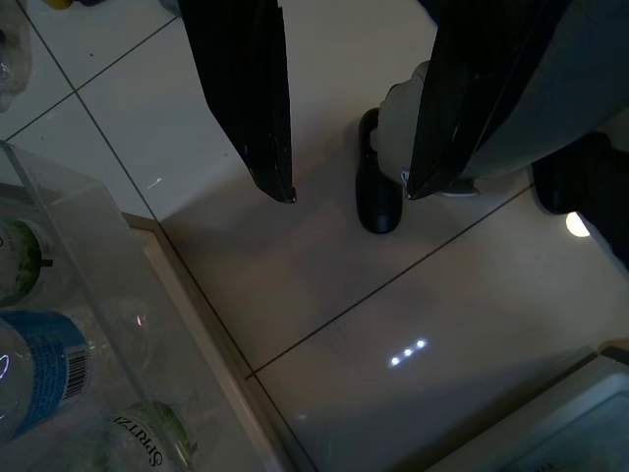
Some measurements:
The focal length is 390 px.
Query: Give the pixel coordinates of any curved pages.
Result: I can't see the curved pages here.
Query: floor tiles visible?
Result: Yes.
